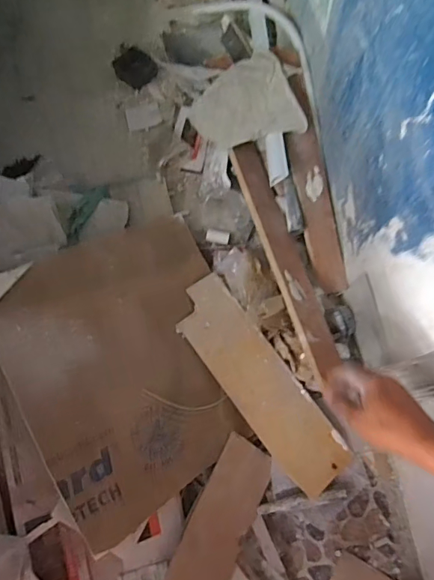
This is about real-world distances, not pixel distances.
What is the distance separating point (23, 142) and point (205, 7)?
0.542 metres

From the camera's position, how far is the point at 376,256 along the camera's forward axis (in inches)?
25.51

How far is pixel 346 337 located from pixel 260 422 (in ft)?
0.749

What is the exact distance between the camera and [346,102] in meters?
0.681

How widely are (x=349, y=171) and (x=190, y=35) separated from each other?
21.78 inches

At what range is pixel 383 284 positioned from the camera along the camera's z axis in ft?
2.101

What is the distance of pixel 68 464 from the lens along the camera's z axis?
58.2cm

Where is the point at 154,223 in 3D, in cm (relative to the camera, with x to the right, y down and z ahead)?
(-11.8, -12.8, 80.8)

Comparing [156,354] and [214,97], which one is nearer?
[156,354]

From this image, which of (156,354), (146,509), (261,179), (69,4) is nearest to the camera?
(146,509)

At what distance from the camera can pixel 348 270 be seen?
0.798m

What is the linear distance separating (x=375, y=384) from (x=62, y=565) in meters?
0.480

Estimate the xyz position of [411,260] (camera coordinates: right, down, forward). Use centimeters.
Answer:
(25.4, -3.9, 53.1)

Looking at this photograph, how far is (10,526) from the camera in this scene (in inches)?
23.17

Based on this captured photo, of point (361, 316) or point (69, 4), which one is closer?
point (361, 316)

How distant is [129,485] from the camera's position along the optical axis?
618 mm

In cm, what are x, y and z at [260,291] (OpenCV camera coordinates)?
(7.7, 0.2, 74.3)

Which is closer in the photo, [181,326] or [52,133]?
[181,326]

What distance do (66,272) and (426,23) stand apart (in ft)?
1.911

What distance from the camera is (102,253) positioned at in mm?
731

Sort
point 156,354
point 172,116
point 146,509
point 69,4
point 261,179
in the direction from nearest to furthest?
point 146,509
point 156,354
point 261,179
point 172,116
point 69,4

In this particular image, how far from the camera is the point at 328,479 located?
27.48 inches

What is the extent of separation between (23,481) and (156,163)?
625mm
